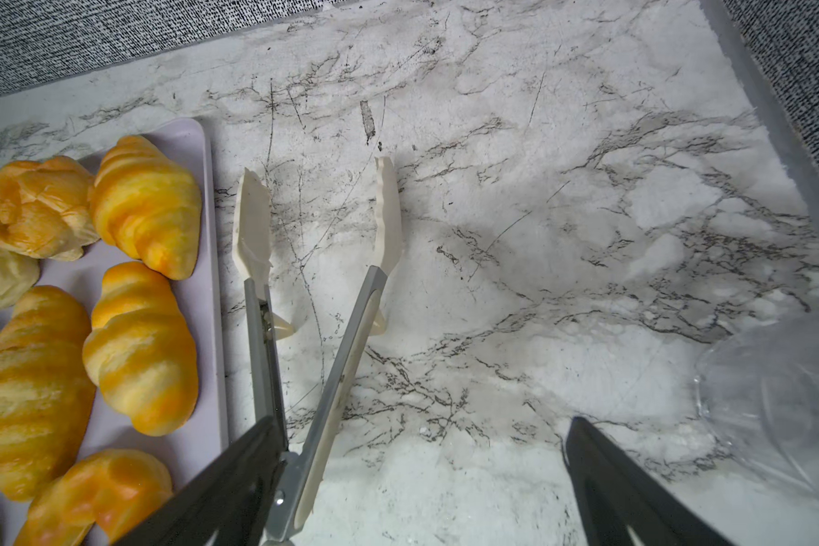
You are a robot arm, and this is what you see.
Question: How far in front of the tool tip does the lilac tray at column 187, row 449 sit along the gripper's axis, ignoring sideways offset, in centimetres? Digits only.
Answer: 7.5

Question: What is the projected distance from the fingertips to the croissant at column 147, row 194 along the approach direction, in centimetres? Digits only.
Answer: 17.2

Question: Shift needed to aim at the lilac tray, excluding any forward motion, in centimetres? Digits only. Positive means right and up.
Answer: (-16.4, -11.8)

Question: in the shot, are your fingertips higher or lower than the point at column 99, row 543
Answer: higher

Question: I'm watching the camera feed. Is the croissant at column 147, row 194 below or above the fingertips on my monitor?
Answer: above

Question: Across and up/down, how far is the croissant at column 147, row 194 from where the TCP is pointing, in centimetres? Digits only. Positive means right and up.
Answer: (-21.0, 2.4)

